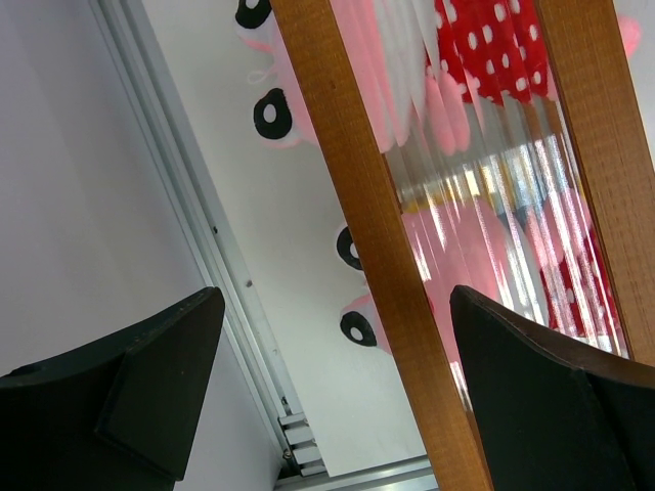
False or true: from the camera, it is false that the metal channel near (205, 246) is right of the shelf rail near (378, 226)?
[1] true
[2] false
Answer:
[1]
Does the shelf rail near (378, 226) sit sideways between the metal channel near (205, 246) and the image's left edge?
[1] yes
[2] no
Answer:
[2]
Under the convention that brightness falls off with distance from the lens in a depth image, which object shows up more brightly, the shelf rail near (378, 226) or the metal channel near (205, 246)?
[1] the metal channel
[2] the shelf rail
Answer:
[2]
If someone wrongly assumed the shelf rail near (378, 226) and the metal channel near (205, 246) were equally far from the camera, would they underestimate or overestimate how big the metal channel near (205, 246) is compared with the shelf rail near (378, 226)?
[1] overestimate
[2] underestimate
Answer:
[2]
